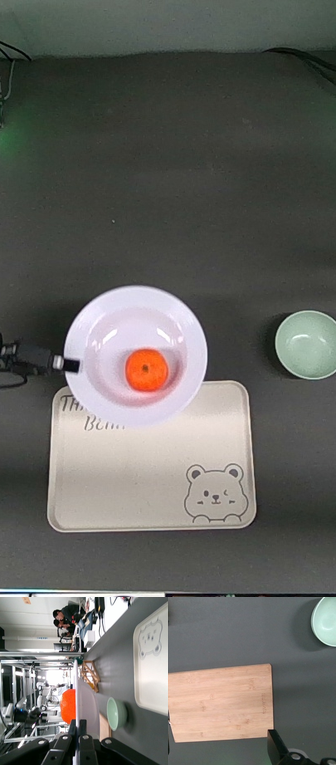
Query: What forward advance puts the fingertips level with the wooden cutting board at [219, 703]? A rough figure will do.
Result: roughly 353 millimeters
